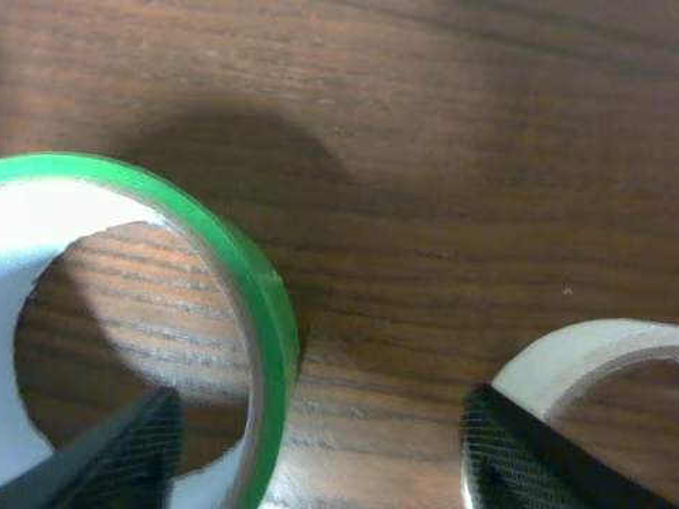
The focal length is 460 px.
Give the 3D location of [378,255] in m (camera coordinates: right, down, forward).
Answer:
(0.011, 0.000, 0.136)

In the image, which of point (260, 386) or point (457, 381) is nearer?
point (260, 386)

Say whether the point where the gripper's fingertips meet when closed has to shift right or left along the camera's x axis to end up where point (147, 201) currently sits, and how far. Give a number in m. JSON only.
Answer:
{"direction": "left", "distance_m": 0.031}

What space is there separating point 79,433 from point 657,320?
0.564 feet

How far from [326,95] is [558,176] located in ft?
0.241

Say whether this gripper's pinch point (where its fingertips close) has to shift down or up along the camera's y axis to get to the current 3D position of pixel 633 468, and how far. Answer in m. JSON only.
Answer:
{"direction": "down", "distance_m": 0.028}

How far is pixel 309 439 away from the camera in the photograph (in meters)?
0.132

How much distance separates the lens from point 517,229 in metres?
0.138

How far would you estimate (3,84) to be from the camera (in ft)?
0.434

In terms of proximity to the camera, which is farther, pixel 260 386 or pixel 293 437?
pixel 293 437

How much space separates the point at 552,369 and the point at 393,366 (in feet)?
0.136

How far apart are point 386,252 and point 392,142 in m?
0.033

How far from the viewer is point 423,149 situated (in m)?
0.138

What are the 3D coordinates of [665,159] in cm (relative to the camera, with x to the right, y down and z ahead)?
(9.8, -2.9, 14.1)

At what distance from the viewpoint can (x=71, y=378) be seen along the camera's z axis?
12.9 centimetres

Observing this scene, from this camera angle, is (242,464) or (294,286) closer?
(242,464)

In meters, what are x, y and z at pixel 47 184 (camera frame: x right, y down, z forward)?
(-0.055, -0.013, 0.084)

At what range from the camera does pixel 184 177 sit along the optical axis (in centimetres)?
13.4

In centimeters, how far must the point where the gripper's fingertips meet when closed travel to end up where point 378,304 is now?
4.7

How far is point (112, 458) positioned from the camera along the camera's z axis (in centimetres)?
6.6

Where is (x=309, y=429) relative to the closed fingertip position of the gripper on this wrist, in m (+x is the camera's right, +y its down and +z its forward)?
(-0.004, 0.016, 0.037)

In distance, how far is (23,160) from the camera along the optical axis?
8.3 cm

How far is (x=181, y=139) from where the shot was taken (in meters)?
0.134

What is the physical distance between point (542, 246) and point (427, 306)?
0.126 ft

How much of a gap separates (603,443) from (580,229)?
0.205 feet
